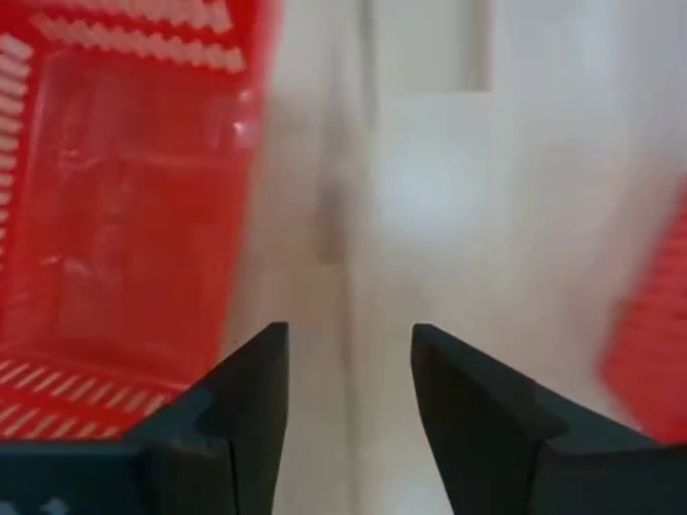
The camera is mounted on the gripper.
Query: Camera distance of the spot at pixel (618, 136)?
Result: 18.7 centimetres
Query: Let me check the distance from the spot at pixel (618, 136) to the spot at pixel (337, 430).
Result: 16.2 centimetres
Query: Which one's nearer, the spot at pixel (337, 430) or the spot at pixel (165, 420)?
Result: the spot at pixel (165, 420)
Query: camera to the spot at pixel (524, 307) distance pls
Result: 19.3 centimetres
